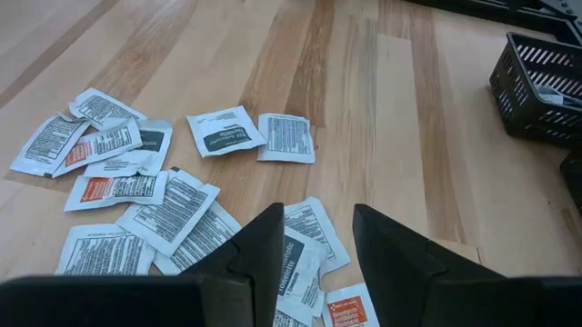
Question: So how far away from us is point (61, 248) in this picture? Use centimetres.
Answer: 18.3

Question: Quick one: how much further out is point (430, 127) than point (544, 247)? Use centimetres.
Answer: 6.1

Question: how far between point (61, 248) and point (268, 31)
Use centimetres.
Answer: 29.3

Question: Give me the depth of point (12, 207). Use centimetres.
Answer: 19.3

